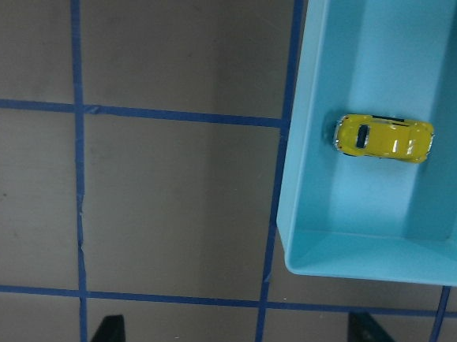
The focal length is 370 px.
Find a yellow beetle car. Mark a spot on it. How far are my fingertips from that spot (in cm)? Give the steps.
Where the fingertips would meet: pixel (233, 321), depth ~ 16.0 cm
Yellow beetle car: pixel (361, 134), depth ~ 39.5 cm
Forward = object depth - fingertip depth = 39.5 - 16.0 = 23.5 cm
Right of the fingertips ~ 15.5 cm
Down from the fingertips ~ -11.7 cm
Distance = sqrt(forward**2 + right**2 + down**2) = sqrt(23.5**2 + 15.5**2 + (-11.7)**2) = 30.5 cm
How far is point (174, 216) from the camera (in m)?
0.457
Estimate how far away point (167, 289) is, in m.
0.485
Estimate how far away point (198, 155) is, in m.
0.436
